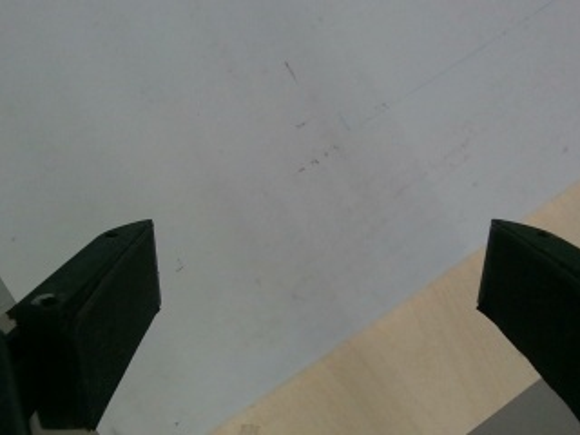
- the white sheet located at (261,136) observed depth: 27 cm
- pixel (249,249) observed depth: 27 cm
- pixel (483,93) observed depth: 29 cm
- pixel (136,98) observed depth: 26 cm
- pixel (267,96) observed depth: 27 cm
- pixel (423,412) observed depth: 29 cm
